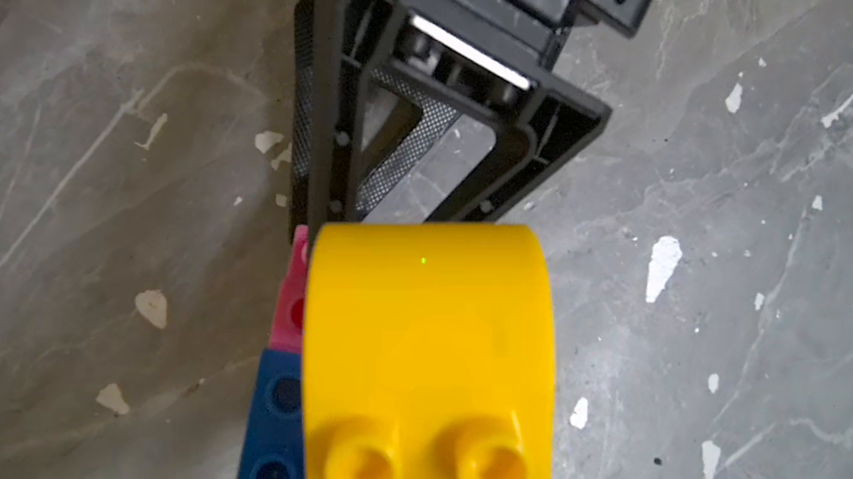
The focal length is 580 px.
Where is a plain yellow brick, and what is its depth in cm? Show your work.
Position in the image: (428, 349)
Opposite edges: (304, 439), (552, 439)
Size in the image = 552 - 304 = 248 px
Real size ≈ 3.2 cm
Distance = focal length · real size / size in the image = 580 · 3.2 / 248 = 7.5 cm
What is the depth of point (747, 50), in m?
0.25
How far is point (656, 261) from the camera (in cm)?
22.9
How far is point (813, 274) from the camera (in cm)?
24.0
